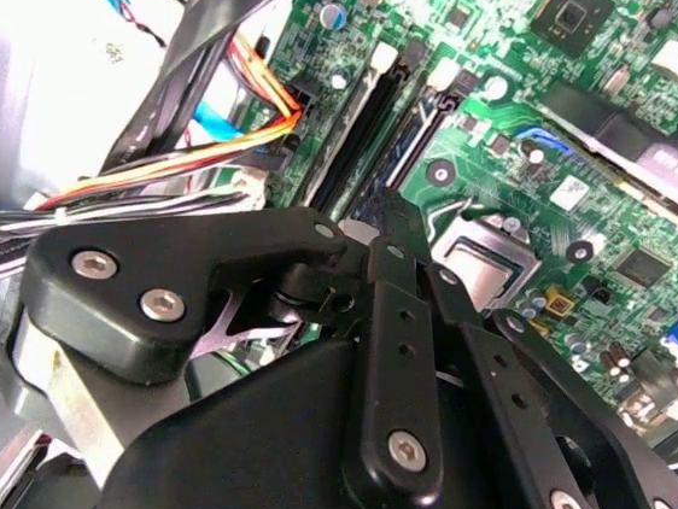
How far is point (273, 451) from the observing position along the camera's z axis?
6.4 centimetres

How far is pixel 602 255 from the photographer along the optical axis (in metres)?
0.210

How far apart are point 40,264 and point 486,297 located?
18.5 cm

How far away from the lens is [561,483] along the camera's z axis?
0.071m

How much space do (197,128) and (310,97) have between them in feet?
0.140

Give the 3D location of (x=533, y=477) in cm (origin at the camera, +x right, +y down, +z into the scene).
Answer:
(2.9, 3.3, 6.9)

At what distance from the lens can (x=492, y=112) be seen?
0.595 ft

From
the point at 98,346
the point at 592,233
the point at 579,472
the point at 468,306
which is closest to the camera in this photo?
the point at 98,346

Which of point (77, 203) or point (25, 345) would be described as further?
point (77, 203)

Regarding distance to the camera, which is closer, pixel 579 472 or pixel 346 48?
pixel 579 472

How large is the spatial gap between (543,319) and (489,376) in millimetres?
157

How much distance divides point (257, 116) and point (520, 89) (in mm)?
101

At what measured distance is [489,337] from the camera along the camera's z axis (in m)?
0.103

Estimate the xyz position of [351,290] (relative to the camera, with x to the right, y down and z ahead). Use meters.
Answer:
(0.003, 0.008, 0.115)

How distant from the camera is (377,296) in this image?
98 mm

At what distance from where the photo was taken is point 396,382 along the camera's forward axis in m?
0.076

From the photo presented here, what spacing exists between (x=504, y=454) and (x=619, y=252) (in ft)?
0.557

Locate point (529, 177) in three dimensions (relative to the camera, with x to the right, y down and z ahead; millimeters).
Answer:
(78, -32, 193)

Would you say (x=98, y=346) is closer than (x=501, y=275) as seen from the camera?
Yes

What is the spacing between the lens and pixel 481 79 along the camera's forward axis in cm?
17.5

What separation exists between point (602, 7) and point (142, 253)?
0.556 feet

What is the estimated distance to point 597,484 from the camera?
9.2cm

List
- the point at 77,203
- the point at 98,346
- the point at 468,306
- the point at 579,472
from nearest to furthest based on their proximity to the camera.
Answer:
the point at 98,346
the point at 579,472
the point at 468,306
the point at 77,203
